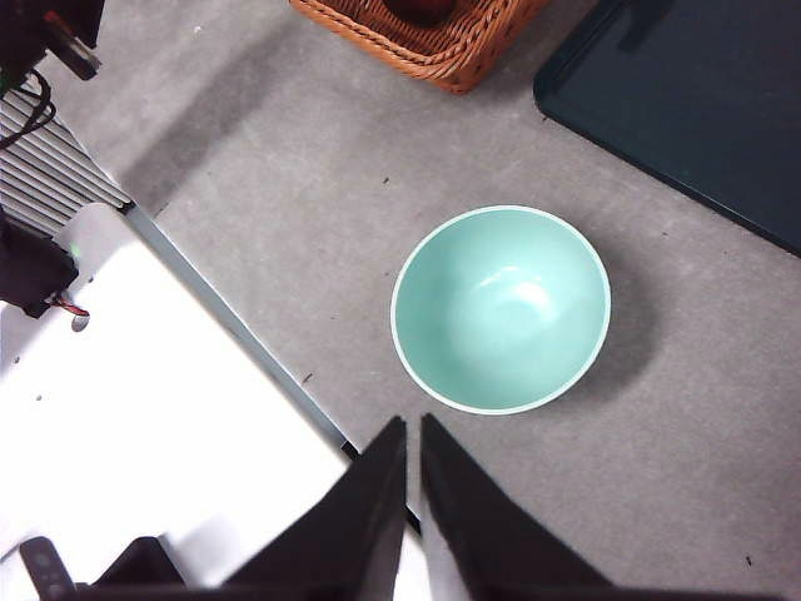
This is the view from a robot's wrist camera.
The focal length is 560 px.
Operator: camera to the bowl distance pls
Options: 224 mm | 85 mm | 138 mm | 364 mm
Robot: 364 mm
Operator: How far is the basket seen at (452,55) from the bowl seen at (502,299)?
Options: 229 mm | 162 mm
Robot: 162 mm
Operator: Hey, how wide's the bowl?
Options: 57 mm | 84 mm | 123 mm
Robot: 123 mm
